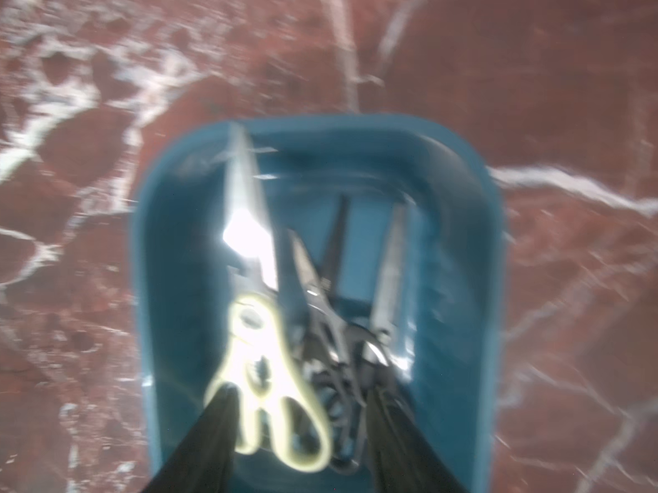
What's the depth of the spot at pixel <78, 28> in this frame? 16.4 cm
Distance of the spot at pixel <427, 310> from the lens? 18.8 cm
i need the depth for the spot at pixel <12, 372> 19.8 cm
Depth of the spot at pixel <228, 55> from the viewer? 17.0 cm
Determine whether the spot at pixel <601, 368> is located at a distance greater than 40 cm from the camera. Reply YES or NO. NO
Give the depth of the spot at pixel <356, 299> relative to the camera. 19.8 cm
Camera-to-spot at pixel <279, 476> range? 21.3 cm
